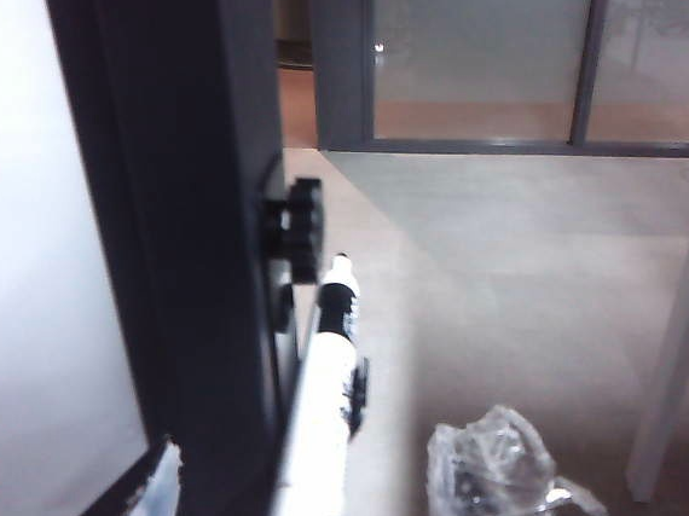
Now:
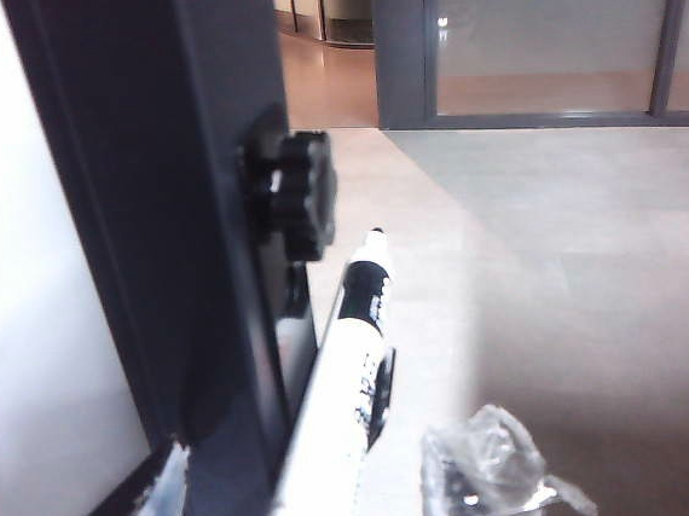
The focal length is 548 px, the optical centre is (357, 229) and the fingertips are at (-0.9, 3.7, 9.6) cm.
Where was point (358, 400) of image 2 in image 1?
[341, 401]
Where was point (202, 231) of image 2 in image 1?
[230, 258]
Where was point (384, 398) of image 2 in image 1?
[360, 399]
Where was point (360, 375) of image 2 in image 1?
[341, 380]
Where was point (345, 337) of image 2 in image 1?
[324, 349]
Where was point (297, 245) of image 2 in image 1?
[299, 271]
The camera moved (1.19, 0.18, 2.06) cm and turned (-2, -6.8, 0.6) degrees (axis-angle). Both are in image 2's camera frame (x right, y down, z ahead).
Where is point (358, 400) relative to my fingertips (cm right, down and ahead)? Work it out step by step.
In image 1: (341, 401)
Lens distortion: small
With the camera's turn undone = (341, 401) rotated by (2, 6.8, -0.6) degrees = (408, 381)
Disparity in x = 408 - 358 = 50 px
Pixels from centre = 408 - 357 = 51 px
Depth = (focal length * move right - pixels from centre * move ahead) / disparity = (548 * 1.19 - 51 * 2.06) / 50 = (652.12 - 105.06) / 50 = 547.06 / 50 = 10.9 cm
Right of the camera = (x - centre x) * depth / focal length = (358 - 357) * 10.9 / 548 = 0.0 cm
Down from the camera = (y - centre y) * depth / focal length = (400 - 229) * 10.9 / 548 = 3.4 cm
Offset = (right, down, depth) - fingertips = (0.0, 3.4, 10.9) - (-0.9, 3.7, 9.6) = (0.9, -0.3, 1.3) cm
Would closing now pinch that exact spot? maybe
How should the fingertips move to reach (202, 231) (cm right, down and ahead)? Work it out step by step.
In image 1: (230, 258)
Lens distortion: small
With the camera's turn undone = (230, 258) rotated by (2, 6.8, -0.6) degrees = (297, 239)
Disparity in x = 297 - 202 = 95 px
Pixels from centre = 297 - 357 = -60 px
Depth = (focal length * move right - pixels from centre * move ahead) / disparity = (548 * 1.19 - (-60) * 2.06) / 95 = (652.12 - (-123.6)) / 95 = 775.72 / 95 = 8.2 cm
Right of the camera = (x - centre x) * depth / focal length = (202 - 357) * 8.2 / 548 = -2.3 cm
Down from the camera = (y - centre y) * depth / focal length = (231 - 229) * 8.2 / 548 = 0.0 cm
Offset = (right, down, depth) - fingertips = (-2.3, 0.0, 8.2) - (-0.9, 3.7, 9.6) = (-1.4, -3.7, -1.4) cm
Would closing now pinch that exact spot? no
